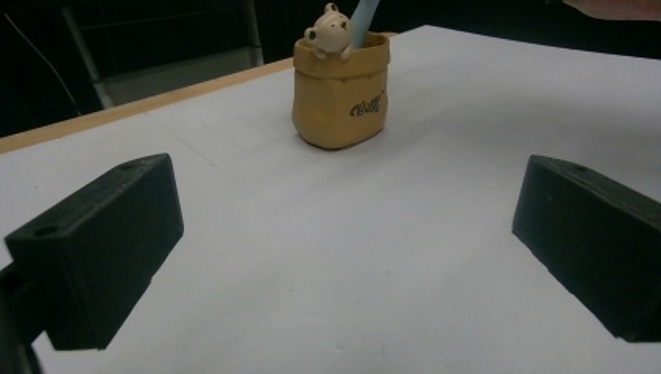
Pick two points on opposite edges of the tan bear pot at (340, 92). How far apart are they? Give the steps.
Physical span ≈ 7.3 cm
Opposite edges: (296, 89), (386, 92)
Apparent span = √((386 - 296)² + (92 - 89)²) = 90 px
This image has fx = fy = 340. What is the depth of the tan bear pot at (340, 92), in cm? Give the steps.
Depth = focal length · physical span / apparent span = 340 · 7.3 / 90 = 27.6 cm
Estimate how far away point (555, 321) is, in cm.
15.2
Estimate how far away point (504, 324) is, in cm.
15.2
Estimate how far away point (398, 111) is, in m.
0.341
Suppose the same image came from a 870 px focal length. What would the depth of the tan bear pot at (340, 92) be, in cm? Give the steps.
Depth = focal length · physical span / apparent span = 870 · 7.3 / 90 = 70.6 cm
